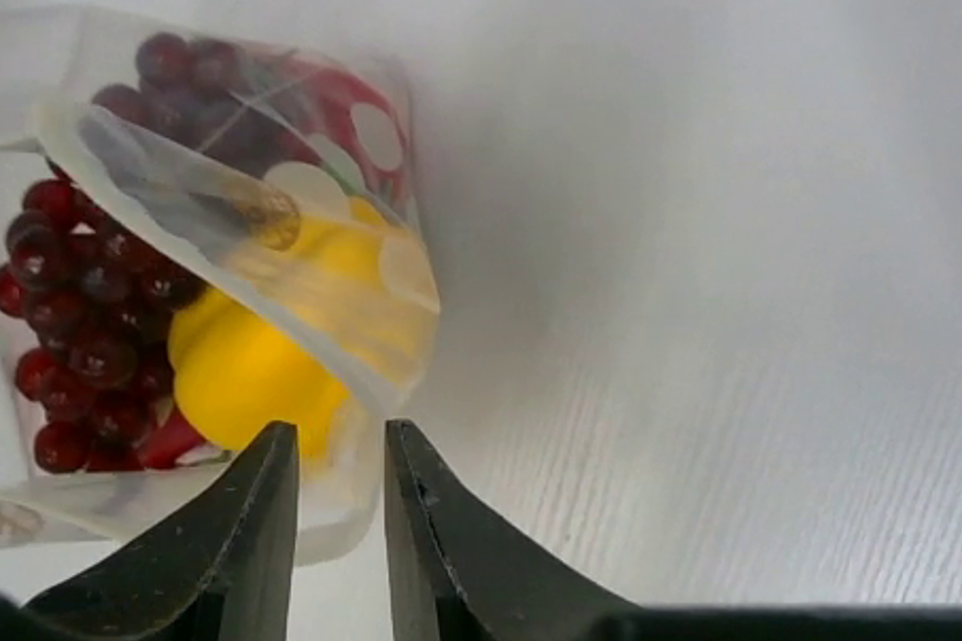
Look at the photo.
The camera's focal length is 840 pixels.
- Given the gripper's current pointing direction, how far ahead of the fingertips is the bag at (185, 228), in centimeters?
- The bag at (185, 228) is 8.5 cm ahead.
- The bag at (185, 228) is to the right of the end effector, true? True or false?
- False
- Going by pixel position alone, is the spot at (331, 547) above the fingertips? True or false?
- False.
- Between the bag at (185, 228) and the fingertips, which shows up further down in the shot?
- In the shot, the fingertips appear further down.
